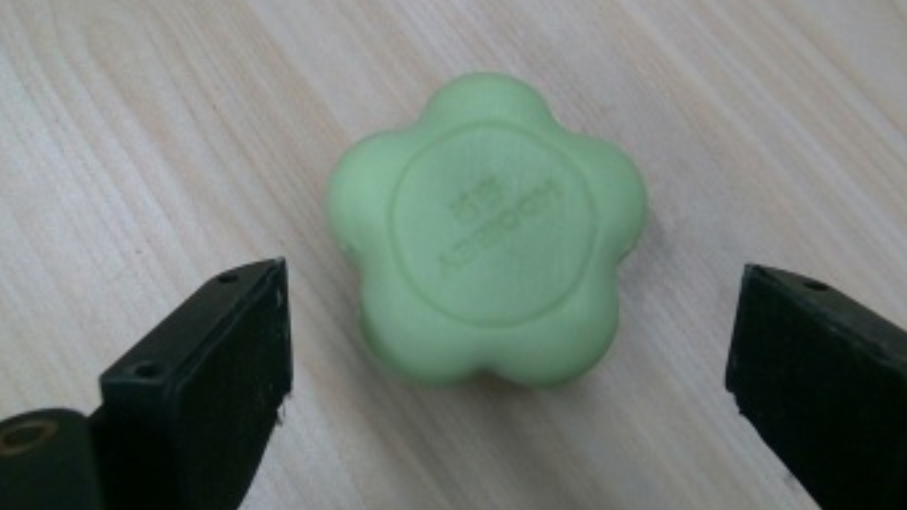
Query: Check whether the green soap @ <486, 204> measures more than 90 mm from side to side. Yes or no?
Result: no
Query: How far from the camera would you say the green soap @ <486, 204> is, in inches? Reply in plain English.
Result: The estimated depth of the green soap @ <486, 204> from the camera is 4.3 in.
